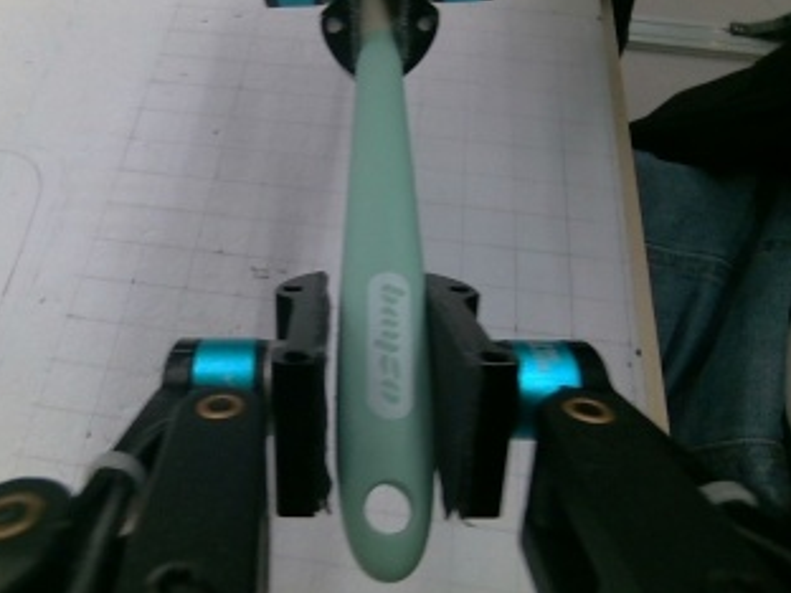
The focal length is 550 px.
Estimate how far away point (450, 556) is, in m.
0.195
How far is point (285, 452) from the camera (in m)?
0.079
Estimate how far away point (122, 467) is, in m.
0.065
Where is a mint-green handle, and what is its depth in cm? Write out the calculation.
Position in the image: (384, 401)
Edge pixels: (340, 305), (422, 305)
Size in the image = 422 - 340 = 82 px
Actual size ≈ 1.5 cm
Depth = focal length * actual size / size in the image = 550 * 1.5 / 82 = 10.1 cm
